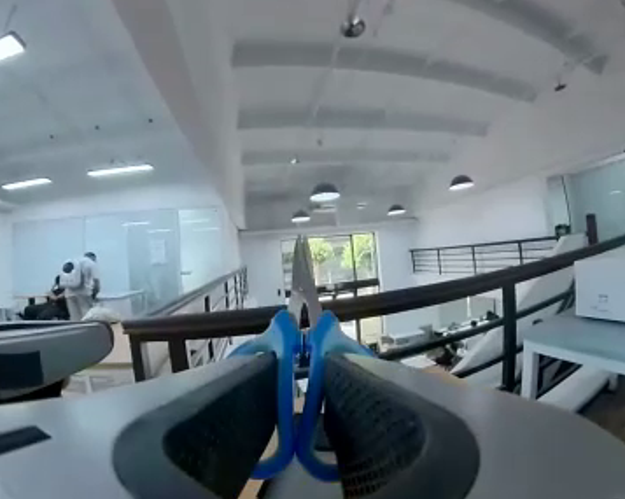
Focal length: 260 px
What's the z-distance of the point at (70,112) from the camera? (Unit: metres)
2.86
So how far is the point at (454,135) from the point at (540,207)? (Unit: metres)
2.20
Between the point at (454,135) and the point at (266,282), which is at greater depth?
point at (266,282)
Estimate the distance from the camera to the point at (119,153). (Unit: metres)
4.31
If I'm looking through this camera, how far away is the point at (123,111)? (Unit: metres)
3.22
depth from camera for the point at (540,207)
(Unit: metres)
4.08
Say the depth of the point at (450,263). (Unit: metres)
5.98
